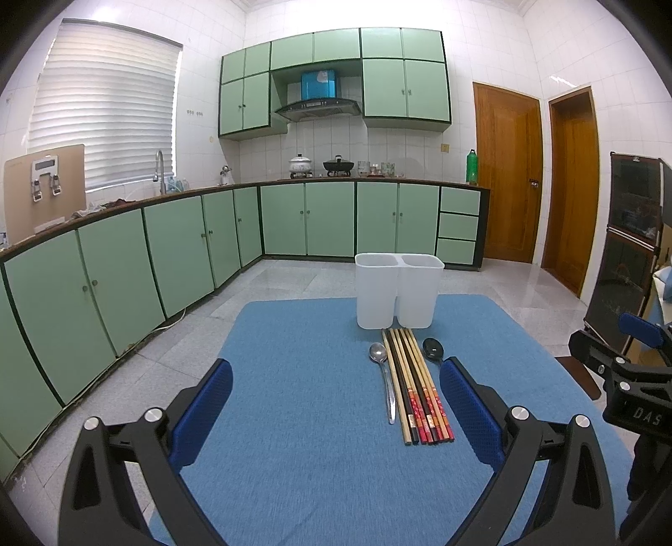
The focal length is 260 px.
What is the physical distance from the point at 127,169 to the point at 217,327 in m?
1.344

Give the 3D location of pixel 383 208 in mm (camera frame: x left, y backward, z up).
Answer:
(-408, -2055, 646)

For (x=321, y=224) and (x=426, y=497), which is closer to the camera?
(x=426, y=497)

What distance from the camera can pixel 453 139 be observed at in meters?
2.074

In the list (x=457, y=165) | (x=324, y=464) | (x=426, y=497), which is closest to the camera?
(x=426, y=497)

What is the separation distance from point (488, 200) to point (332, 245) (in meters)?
1.436

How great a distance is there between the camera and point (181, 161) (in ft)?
5.756

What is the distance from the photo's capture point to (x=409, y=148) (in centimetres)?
222.4

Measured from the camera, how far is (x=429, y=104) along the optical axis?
166.6 centimetres

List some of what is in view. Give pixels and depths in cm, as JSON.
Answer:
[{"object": "blue mat", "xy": [293, 420], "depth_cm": 27.9}]

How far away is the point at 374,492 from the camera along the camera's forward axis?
182 mm

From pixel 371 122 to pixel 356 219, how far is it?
94.5 centimetres

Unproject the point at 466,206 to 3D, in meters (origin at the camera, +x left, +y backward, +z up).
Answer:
(-1.094, -1.872, 0.655)

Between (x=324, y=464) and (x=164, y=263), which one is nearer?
(x=324, y=464)

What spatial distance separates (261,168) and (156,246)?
5.968 feet

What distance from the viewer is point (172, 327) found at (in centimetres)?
130.1

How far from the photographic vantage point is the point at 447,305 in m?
0.531

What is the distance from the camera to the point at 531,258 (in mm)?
2326
